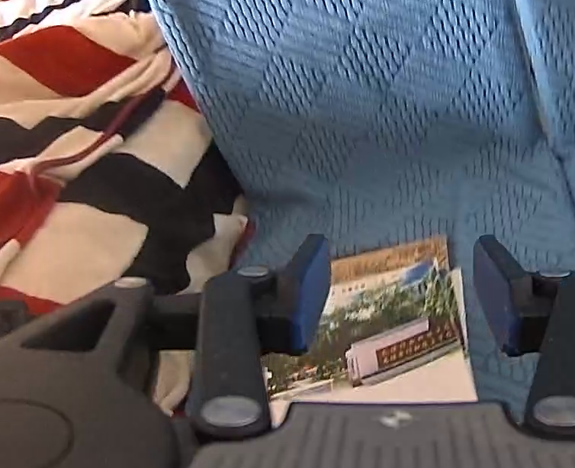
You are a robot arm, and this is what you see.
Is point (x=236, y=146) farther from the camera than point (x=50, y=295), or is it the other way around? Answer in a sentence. Comparing point (x=236, y=146) with point (x=50, y=295), the object at greater depth is point (x=236, y=146).
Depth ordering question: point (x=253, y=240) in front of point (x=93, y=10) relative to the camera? Yes.
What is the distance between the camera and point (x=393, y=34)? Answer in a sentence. Relative to the camera, point (x=393, y=34) sits at a depth of 20.4 inches.
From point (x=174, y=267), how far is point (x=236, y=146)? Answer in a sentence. Going straight from point (x=174, y=267) to point (x=236, y=146) covers 6.4 inches.
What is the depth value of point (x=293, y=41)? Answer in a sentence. Point (x=293, y=41) is at a depth of 21.6 inches.
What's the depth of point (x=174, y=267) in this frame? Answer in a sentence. From the lens, point (x=174, y=267) is about 22.4 inches away.
